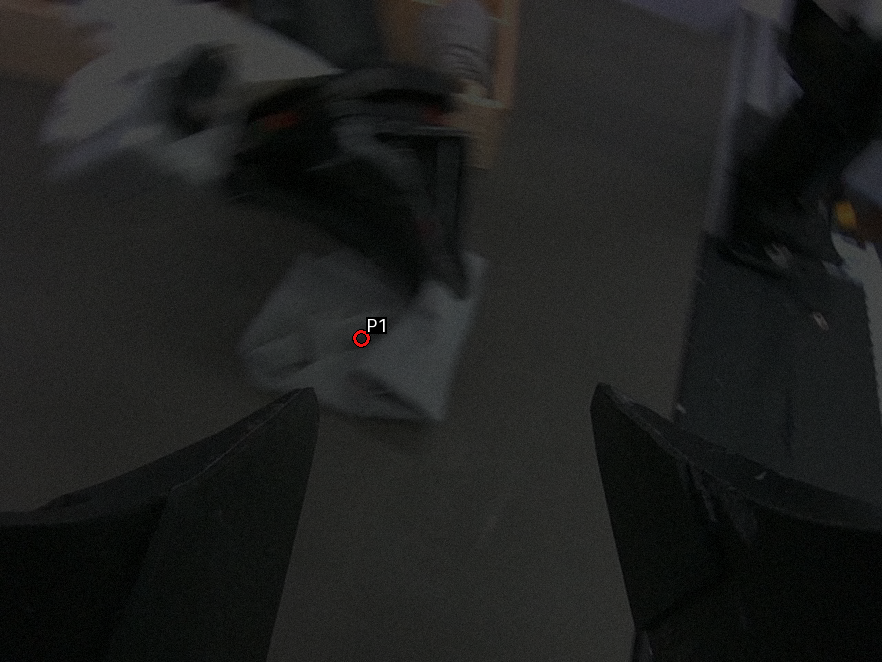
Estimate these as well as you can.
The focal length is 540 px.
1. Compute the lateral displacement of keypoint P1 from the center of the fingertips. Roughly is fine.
Close to 5 centimetres to the left.
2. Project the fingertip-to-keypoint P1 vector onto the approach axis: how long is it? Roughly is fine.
10 centimetres ahead.
